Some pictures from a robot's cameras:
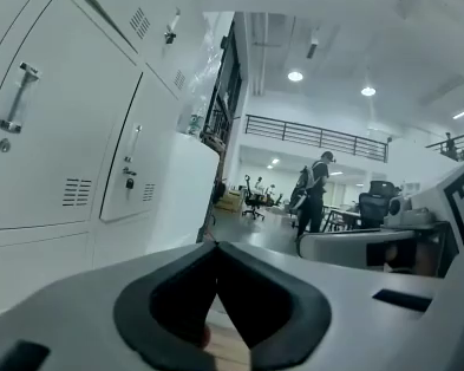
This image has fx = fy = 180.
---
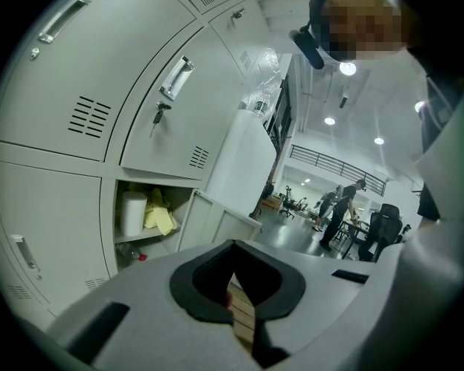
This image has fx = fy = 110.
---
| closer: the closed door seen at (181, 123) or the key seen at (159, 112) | The key |
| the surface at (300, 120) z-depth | 14.6 ft |
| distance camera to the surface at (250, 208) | 2.6 ft |
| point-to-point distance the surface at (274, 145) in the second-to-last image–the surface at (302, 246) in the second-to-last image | 18.4 ft |
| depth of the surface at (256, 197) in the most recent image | 2.5 ft |
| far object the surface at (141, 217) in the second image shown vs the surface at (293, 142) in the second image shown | The surface at (293, 142) in the second image shown |
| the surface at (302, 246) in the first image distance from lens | 1.0 ft |
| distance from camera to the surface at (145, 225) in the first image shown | 2.1 ft |
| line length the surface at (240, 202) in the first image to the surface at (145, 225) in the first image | 14.1 ft |
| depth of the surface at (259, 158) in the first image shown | 18.7 ft |
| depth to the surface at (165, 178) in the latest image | 0.9 ft |
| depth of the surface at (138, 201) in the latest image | 0.9 ft |
